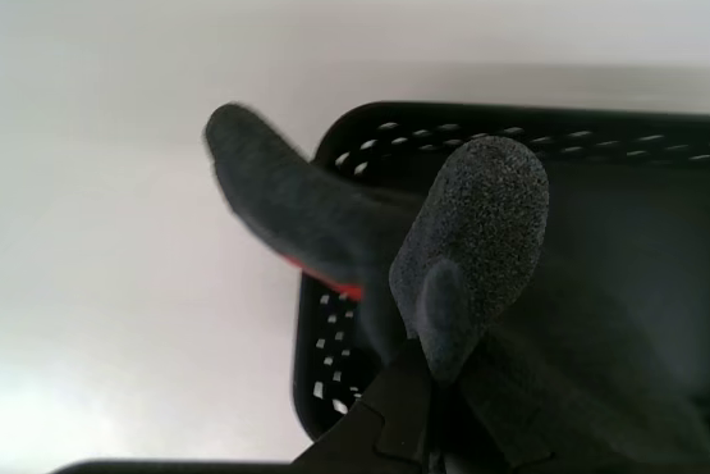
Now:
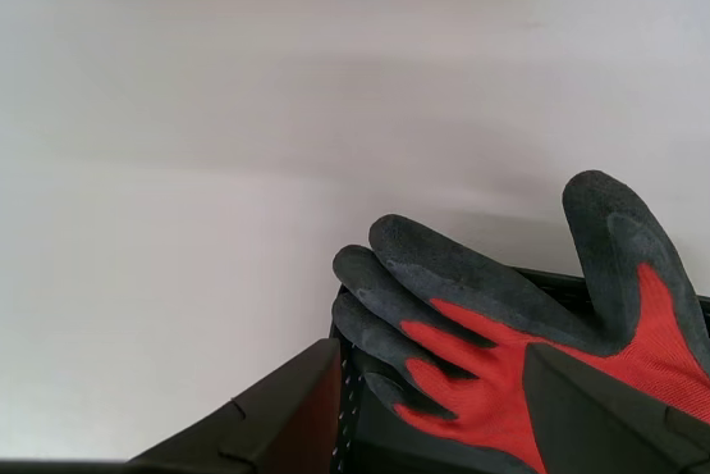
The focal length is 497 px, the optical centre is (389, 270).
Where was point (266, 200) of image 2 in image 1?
[226, 71]
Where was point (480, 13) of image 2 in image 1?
out of view
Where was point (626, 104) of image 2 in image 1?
out of view
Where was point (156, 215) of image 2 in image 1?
[101, 103]
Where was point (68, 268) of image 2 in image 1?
[11, 176]
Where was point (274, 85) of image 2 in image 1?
out of view
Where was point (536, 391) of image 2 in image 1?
on the gripper
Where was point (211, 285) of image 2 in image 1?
[173, 180]
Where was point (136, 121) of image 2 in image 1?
out of view
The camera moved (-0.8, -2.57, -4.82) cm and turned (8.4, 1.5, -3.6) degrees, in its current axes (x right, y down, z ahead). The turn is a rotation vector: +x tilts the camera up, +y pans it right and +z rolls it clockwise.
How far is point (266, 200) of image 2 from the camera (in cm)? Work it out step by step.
Same point in image 1: (226, 71)
Lens distortion: small
Corrected for the turn = (226, 71) rotated by (-8.4, -1.5, 3.6) degrees = (230, 140)
Disparity in y = 140 − 200 = -60 px
Pixels from centre = 140 − 270 = -130 px
Depth = (focal length × move down − pixels from centre × move ahead) / disparity = (497 × (-2.57) − (-130) × (-4.82)) / (-60) = (-1277.29 − 626.6) / (-60) = -1903.89 / (-60) = 31.7 cm
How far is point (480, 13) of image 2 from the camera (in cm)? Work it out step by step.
Same point in image 1: out of view, so can't triangulate
Depth by eye ≈ 29.9 cm
